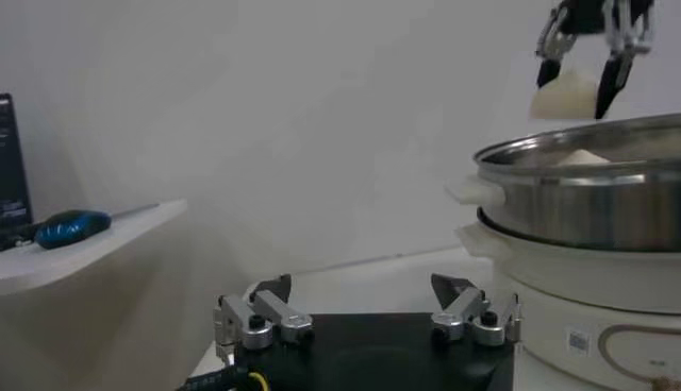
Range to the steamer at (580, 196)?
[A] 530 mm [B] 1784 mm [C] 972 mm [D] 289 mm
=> [D]
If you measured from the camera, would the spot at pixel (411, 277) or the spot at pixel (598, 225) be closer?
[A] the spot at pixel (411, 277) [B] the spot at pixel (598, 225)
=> [B]
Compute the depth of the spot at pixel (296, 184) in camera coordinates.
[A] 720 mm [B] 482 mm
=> [A]
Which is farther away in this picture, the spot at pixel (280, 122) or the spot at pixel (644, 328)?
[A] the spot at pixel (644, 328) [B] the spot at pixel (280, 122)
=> [B]
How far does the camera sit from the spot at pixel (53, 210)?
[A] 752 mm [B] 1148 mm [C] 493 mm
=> [A]
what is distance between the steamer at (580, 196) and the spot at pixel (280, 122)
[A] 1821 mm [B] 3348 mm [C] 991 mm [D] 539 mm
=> [D]
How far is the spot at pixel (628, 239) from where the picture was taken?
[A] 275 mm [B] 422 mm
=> [A]
